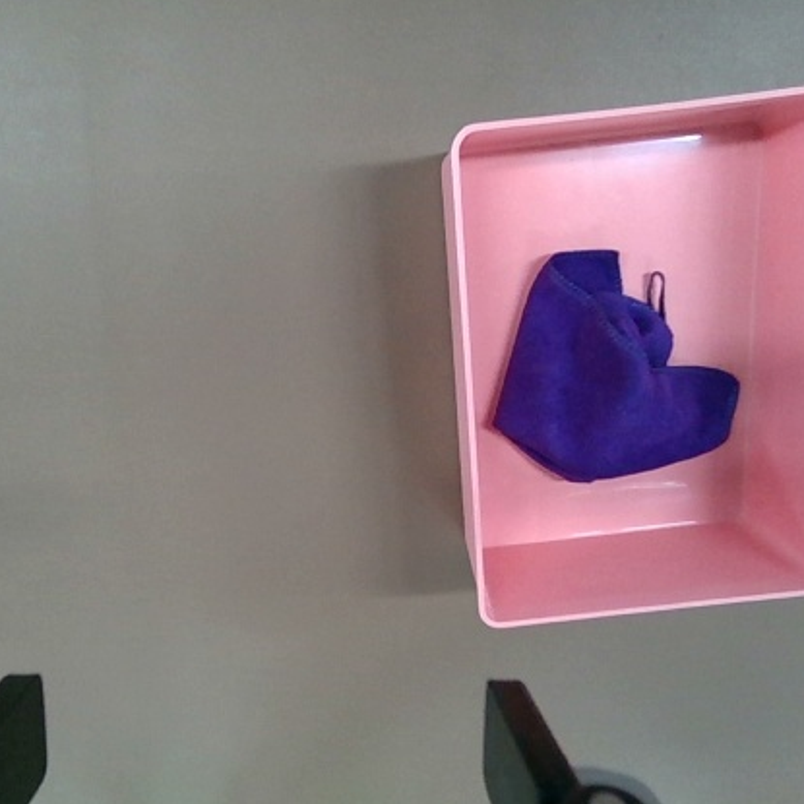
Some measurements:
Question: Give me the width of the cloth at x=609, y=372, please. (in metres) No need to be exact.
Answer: 0.16

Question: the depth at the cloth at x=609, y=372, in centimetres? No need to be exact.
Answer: 52

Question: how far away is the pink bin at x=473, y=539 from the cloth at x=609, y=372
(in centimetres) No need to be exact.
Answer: 15

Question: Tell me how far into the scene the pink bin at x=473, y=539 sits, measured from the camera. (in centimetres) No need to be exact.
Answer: 50

